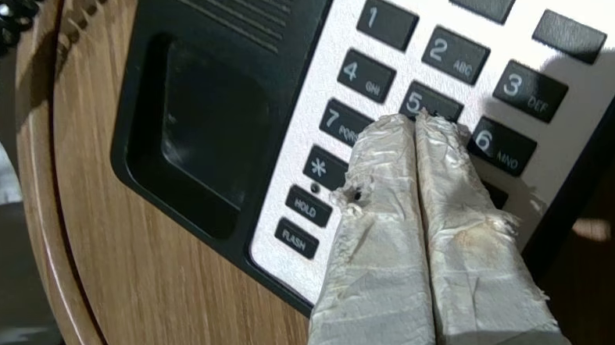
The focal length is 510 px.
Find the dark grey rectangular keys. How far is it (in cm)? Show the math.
Position in the image: (456, 53)
Edge pixels: (429, 43), (482, 68)
Size in pixels = sqrt((482 - 429)^2 + (68 - 43)^2) = 59 px
True size: about 1.4 cm
Depth = focal length * true size / size in pixels = 510 * 1.4 / 59 = 12.1 cm
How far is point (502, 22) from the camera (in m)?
0.113
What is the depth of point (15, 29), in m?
0.210
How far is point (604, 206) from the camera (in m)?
0.152
